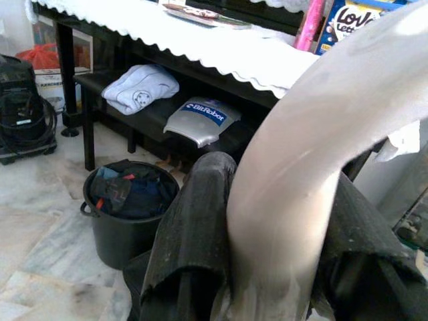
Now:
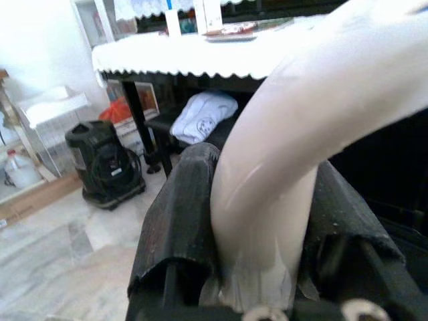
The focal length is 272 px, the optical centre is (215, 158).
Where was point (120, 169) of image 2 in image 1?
[30, 121]
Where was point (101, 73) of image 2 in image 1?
[32, 3]
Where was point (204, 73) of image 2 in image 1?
[155, 44]
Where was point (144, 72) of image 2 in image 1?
[88, 21]
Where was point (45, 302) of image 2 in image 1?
out of view
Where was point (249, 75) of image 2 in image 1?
[198, 61]
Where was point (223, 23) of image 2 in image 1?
[186, 3]
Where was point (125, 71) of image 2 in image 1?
[64, 11]
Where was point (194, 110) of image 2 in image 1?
[134, 80]
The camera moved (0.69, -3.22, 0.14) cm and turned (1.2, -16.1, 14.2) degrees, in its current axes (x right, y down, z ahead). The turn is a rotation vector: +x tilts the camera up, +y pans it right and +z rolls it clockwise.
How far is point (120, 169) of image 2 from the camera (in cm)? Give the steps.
Match in image 1: (30, 121)
Lens distortion: small
With the camera's turn undone = (30, 121) rotated by (-1.2, 16.1, -14.2) degrees = (123, 163)
Shift in y = 163 − 169 = -6 px, too small to triangulate
Estimated depth ≈ 128.7 cm
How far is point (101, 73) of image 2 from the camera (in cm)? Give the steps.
Match in image 1: (32, 3)
Lens distortion: small
With the camera's turn undone = (32, 3) rotated by (-1.2, 16.1, -14.2) degrees = (103, 65)
Shift in y = 65 − 73 = -8 px, too small to triangulate
Estimated depth ≈ 126.3 cm
